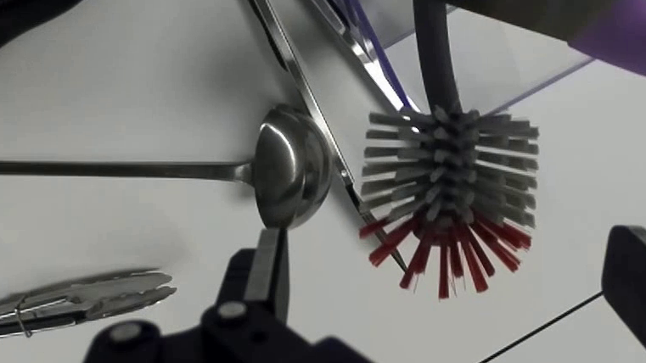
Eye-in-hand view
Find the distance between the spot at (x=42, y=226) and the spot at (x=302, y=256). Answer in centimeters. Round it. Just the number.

20

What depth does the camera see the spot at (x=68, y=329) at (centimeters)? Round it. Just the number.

48

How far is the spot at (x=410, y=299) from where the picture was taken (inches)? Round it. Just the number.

20

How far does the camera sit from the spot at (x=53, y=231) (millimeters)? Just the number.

444

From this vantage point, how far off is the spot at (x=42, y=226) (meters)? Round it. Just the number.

0.44

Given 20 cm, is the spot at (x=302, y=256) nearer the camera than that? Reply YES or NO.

NO.

